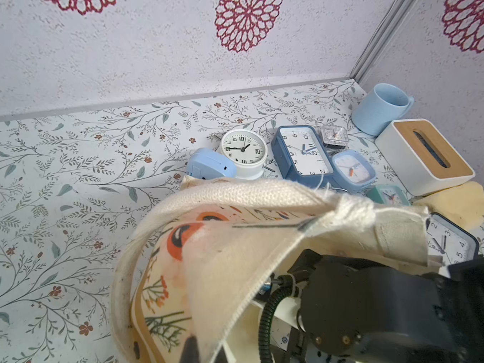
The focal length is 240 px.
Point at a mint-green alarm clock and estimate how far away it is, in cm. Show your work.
Position in the image: (386, 194)
Opposite edges: (366, 193), (405, 195)
Size in the image = √((405 - 366)² + (195 - 193)²) = 39 px
True size ≈ 8.5 cm
Distance from the camera = focal length × true size / size in the image = 240 × 8.5 / 39 = 52.3 cm
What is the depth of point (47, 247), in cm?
40.2
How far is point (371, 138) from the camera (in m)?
0.629
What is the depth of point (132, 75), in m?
0.572
